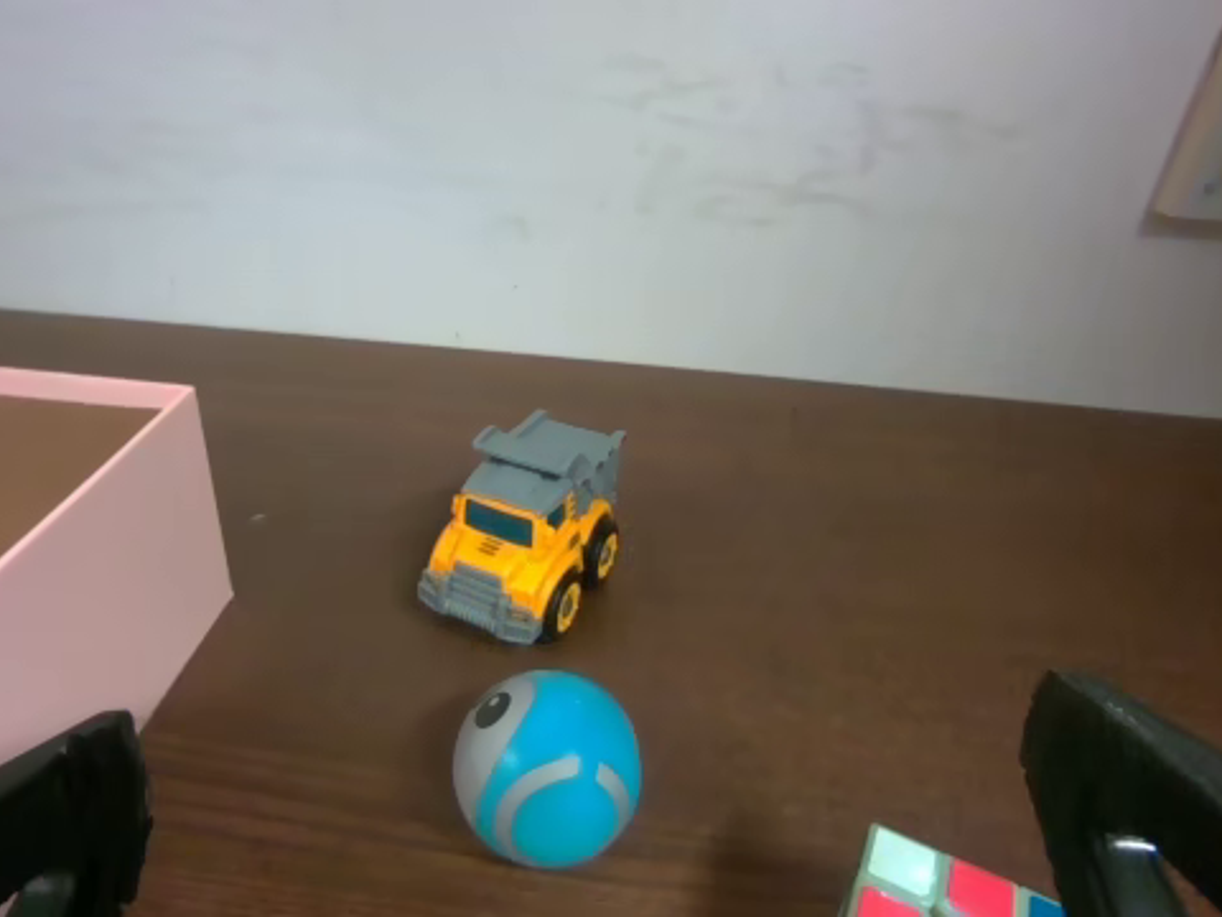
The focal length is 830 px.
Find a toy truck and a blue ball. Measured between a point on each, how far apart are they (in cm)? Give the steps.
Toy truck: pixel (528, 548), depth: about 33.7 cm
Blue ball: pixel (548, 762), depth: about 23.7 cm
Difference across the image: about 5.1 cm
Depth difference = 33.7 - 23.7 = 10.0 cm
Total distance = sqrt(difference across the image^2 + depth difference^2) = sqrt(5.1^2 + 10.0^2) = 11.2 cm
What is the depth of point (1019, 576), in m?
0.416
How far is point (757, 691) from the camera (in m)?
0.339
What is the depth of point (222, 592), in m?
0.361
